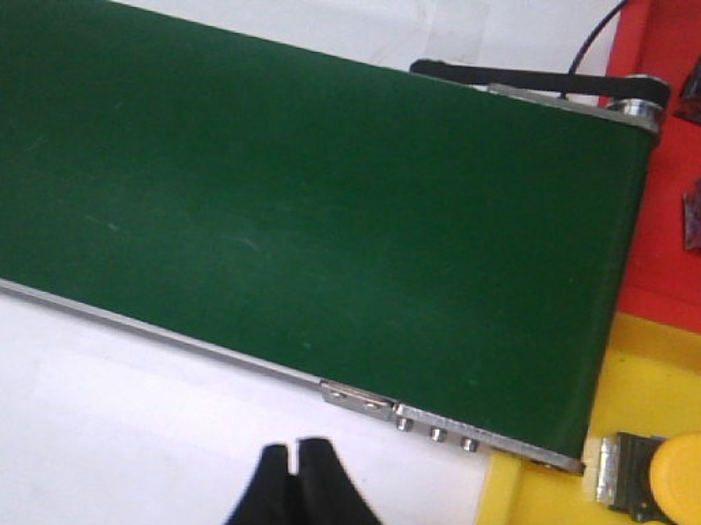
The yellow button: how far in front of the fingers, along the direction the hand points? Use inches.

4.6

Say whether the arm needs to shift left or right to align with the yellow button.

right

